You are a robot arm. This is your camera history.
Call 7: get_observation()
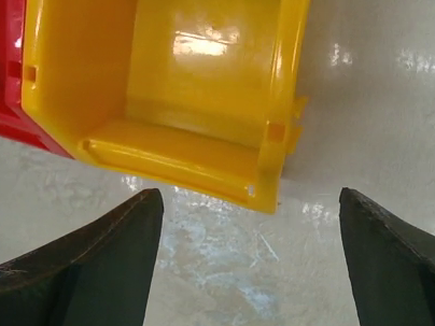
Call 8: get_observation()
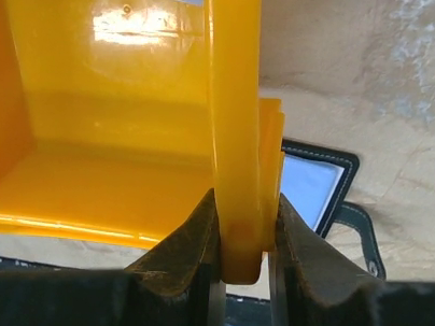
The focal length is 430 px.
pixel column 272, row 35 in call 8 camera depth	7.1 inches
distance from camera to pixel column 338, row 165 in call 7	9.4 inches
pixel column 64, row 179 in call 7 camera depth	11.8 inches
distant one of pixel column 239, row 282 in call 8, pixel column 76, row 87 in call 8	pixel column 76, row 87 in call 8
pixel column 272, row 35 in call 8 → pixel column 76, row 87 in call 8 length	3.5 inches
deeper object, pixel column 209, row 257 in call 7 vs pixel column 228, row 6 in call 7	pixel column 209, row 257 in call 7
